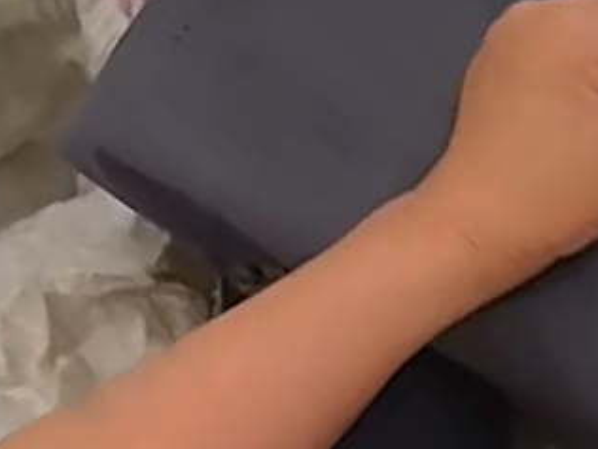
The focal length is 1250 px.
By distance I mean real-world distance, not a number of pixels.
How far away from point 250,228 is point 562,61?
14.4 centimetres

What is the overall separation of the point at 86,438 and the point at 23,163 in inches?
21.49

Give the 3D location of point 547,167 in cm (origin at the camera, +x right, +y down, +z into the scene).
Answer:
(7.5, -1.7, 37.3)

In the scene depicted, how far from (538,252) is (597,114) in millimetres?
46

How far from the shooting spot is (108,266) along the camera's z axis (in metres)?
0.598

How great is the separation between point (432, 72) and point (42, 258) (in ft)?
0.739

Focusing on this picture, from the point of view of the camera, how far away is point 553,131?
0.374 meters

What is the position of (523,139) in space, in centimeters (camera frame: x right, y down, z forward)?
(6.9, -2.6, 37.7)

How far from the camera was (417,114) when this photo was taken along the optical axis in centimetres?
49.6

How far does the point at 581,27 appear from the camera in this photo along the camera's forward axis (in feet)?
1.251

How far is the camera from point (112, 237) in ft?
1.962

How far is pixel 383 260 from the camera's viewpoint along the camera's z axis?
375 mm

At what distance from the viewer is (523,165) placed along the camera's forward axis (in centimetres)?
37.4

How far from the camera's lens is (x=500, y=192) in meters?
0.373

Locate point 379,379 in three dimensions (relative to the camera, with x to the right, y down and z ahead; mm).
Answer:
(24, 46, 375)

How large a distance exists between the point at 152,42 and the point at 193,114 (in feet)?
0.123

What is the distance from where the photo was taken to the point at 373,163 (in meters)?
0.488
